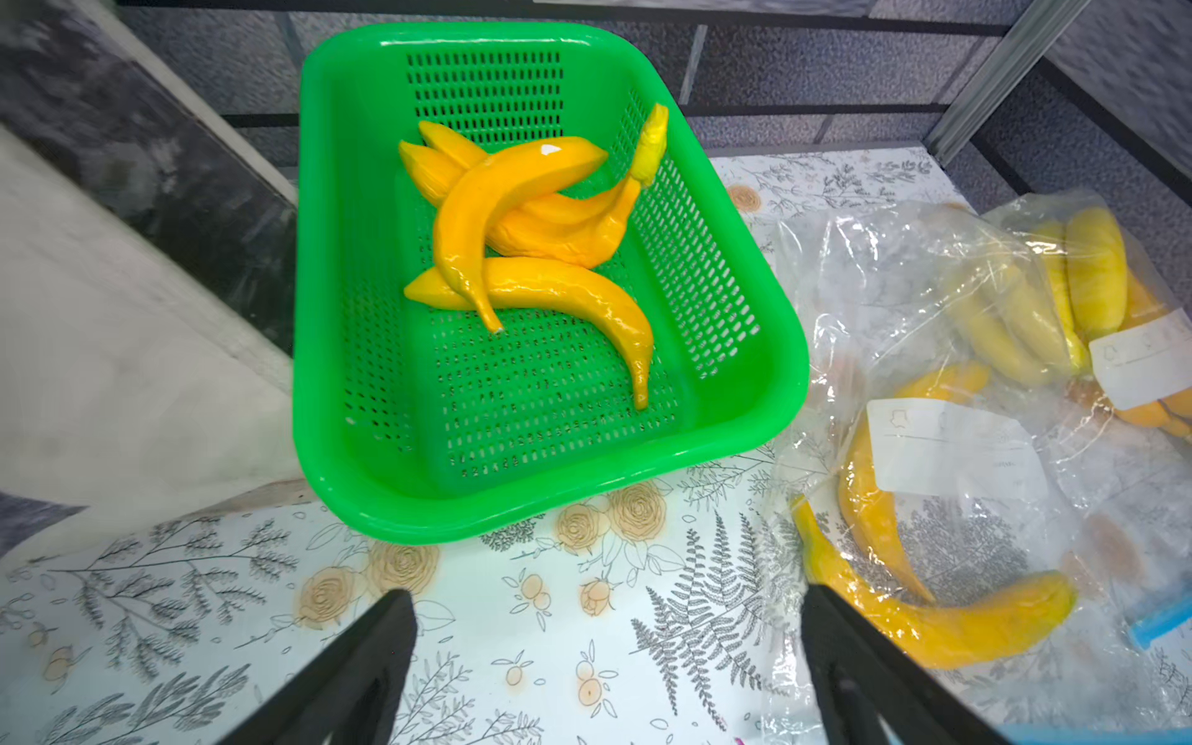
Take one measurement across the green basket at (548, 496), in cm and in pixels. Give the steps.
Physical span ≈ 26.5 cm
Edge pixels: (297, 284), (777, 281)
Span in the image = √((777 - 297)² + (284 - 281)²) = 480 px
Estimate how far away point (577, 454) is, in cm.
29.0
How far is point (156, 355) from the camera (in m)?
0.16
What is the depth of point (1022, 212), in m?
0.36
